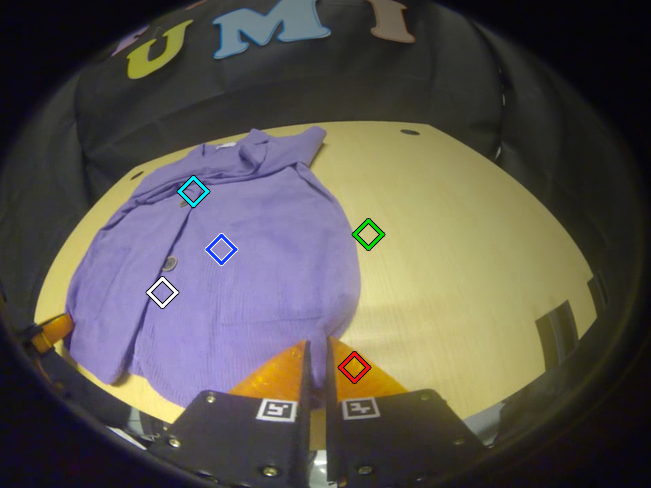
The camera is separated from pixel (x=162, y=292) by 6.4 inches.
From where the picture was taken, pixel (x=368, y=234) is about 8.3 inches away.
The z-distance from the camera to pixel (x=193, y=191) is 11.0 inches.
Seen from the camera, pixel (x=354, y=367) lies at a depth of 3.9 inches.
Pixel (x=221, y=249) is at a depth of 7.9 inches.
